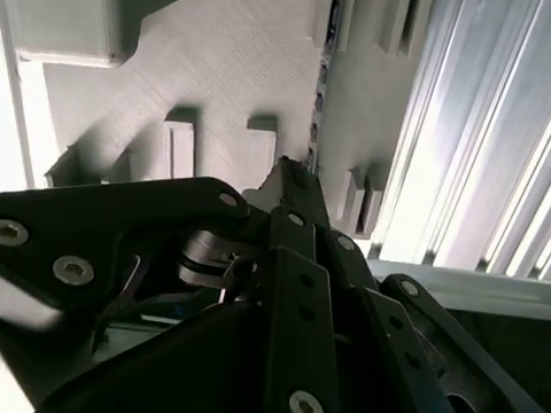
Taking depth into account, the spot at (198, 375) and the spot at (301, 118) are 21 cm apart.
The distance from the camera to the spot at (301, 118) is 27 cm.
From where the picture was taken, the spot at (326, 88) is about 25 cm away.
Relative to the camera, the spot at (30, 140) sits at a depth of 28 cm.
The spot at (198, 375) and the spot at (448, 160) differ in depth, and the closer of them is the spot at (198, 375).
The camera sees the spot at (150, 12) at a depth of 14 cm.
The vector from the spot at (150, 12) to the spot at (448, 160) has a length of 21 cm.
